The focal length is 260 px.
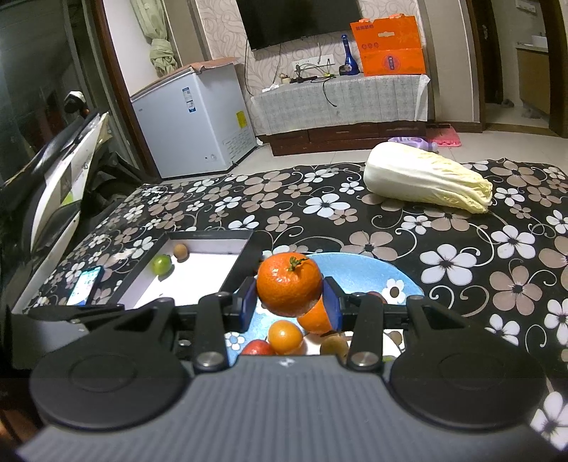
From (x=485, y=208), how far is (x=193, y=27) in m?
2.61

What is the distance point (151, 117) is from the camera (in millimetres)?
1910

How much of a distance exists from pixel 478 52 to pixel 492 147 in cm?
75.2

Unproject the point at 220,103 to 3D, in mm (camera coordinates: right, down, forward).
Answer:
(-523, -892, 1857)

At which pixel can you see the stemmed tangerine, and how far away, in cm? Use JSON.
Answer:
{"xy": [288, 289], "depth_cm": 12.6}

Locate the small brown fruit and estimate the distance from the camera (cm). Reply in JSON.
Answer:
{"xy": [180, 250], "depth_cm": 39.1}

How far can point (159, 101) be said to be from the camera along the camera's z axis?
178.5cm

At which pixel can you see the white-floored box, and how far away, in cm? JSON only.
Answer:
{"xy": [199, 273], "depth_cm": 36.1}

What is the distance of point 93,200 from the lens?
108.6 centimetres

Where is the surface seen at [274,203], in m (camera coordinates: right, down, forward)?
(-0.024, -0.027, 0.481)

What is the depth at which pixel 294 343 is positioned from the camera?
8.34 inches

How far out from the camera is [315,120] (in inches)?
68.60

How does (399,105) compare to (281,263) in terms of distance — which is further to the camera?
(399,105)

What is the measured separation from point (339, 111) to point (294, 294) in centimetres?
172.2

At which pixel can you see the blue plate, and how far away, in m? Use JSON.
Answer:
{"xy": [361, 272], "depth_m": 0.264}

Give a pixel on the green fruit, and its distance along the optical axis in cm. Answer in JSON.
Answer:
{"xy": [162, 264], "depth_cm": 36.4}

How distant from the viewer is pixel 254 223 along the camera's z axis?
0.44m

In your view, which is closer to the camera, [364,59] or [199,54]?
[364,59]

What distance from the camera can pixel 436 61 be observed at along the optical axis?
147.2 cm

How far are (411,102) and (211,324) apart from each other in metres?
1.74

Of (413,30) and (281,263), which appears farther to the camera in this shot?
(413,30)

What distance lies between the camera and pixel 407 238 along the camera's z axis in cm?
32.1
